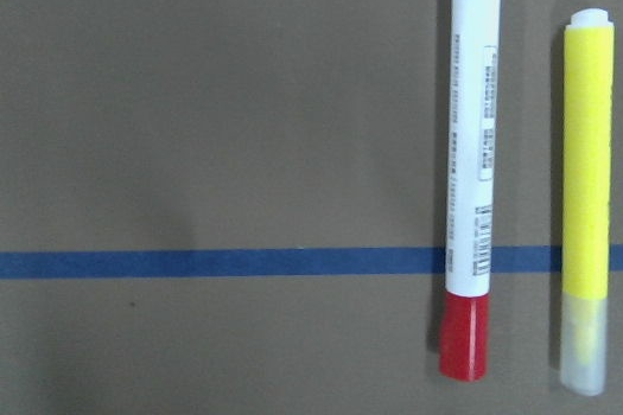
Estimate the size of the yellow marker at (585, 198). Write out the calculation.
Actual size ≈ 13.2 cm
Opposite edges: (581, 392), (590, 8)
Apparent size = sqrt((590 - 581)^2 + (392 - 8)^2) = 384 px
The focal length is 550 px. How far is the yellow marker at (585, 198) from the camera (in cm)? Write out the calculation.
Distance = focal length * actual size / apparent size = 550 * 13.2 / 384 = 18.9 cm
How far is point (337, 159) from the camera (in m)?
0.192
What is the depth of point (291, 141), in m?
0.191
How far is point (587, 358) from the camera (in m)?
0.190
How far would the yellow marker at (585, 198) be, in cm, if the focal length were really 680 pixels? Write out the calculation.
Distance = focal length * actual size / apparent size = 680 * 13.2 / 384 = 23.4 cm
